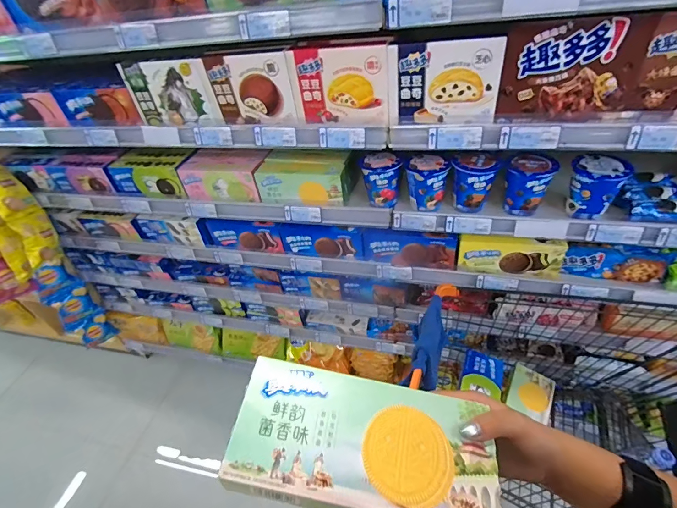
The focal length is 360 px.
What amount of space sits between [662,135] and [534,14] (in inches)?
11.37

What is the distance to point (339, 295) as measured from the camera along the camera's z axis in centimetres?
109.8

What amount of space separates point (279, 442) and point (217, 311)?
1.196 meters

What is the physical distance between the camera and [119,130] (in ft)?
2.854

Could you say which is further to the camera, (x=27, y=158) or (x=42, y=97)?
(x=27, y=158)

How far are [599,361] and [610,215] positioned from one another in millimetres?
513

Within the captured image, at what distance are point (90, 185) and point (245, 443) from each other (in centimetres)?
109.8

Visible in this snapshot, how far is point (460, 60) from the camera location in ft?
1.982

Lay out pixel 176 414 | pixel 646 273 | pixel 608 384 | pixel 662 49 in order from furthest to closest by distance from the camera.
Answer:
pixel 176 414 > pixel 608 384 > pixel 646 273 > pixel 662 49

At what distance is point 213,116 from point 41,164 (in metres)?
0.717

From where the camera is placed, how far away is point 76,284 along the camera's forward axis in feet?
4.734

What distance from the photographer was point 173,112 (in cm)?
80.4

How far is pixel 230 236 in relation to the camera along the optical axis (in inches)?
41.68

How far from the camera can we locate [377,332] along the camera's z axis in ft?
3.926

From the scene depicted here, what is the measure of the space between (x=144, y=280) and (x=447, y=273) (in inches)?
42.84

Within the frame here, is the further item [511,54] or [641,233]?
[641,233]

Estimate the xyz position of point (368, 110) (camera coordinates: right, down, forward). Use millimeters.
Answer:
(57, -275, 694)

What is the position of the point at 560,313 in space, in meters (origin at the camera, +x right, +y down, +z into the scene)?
(0.571, 0.154, 0.931)

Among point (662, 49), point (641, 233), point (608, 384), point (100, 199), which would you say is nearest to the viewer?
point (662, 49)

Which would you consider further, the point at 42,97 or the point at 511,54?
the point at 42,97

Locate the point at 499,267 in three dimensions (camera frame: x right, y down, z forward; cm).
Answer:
(38.9, 3.3, 87.6)

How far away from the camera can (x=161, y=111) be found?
31.92 inches

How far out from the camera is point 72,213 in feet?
3.960
